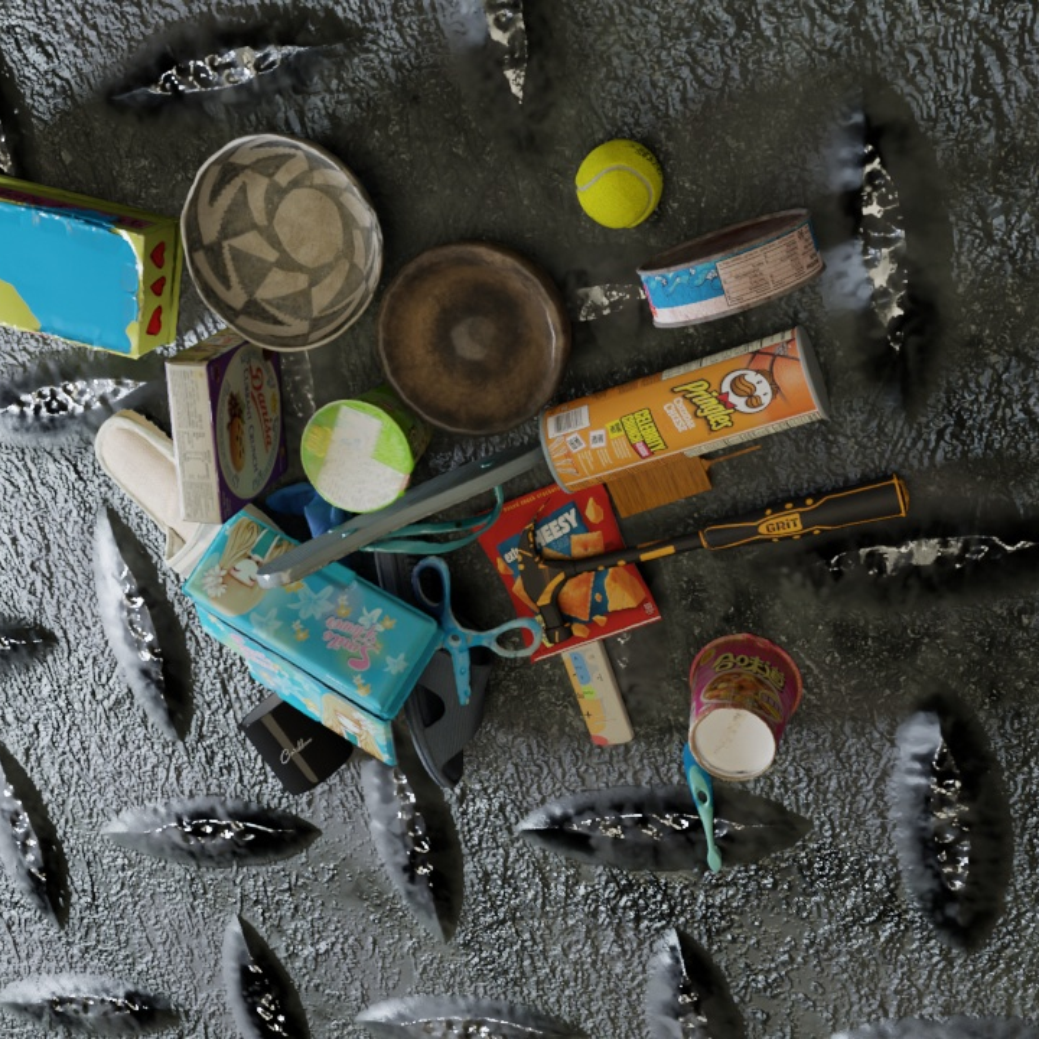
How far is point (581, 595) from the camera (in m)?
1.144
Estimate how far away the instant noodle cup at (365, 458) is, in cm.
113.9
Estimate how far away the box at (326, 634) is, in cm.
115.8
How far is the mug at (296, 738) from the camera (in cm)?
130.5
